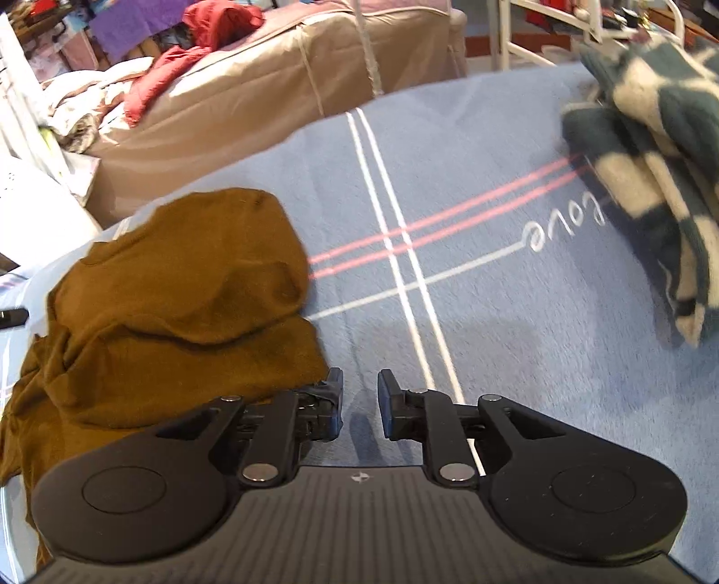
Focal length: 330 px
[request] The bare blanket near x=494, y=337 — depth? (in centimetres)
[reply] 16.8
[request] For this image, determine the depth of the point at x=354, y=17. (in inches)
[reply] 25.3
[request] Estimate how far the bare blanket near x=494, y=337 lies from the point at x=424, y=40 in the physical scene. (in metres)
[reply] 0.972
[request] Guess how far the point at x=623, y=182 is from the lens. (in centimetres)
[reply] 13.9
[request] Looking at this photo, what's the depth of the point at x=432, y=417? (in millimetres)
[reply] 78
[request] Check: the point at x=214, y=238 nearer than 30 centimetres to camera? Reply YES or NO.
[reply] YES.
